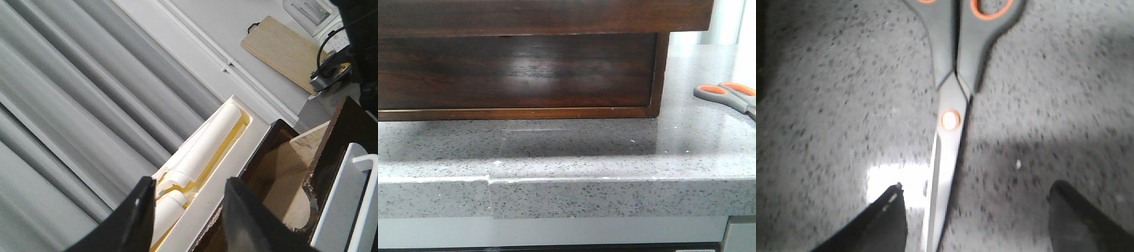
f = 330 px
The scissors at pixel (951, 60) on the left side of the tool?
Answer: yes
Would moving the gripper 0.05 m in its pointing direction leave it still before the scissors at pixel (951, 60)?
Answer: yes
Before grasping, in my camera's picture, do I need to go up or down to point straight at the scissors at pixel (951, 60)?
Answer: up
